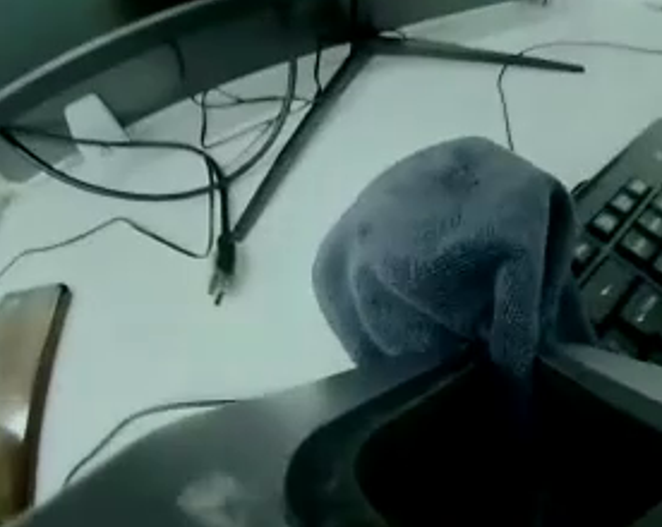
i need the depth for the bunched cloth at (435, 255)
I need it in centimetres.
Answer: Looks like 10.2 centimetres.
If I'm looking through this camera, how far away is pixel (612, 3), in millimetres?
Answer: About 345 millimetres from the camera.
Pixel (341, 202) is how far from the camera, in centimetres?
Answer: 22.4 centimetres or so.
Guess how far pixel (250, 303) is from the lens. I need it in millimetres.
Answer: It's roughly 200 millimetres from the lens.
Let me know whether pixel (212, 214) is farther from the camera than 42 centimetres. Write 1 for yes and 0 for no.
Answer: 0
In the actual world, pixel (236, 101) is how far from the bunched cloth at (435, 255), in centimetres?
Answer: approx 29.7 centimetres
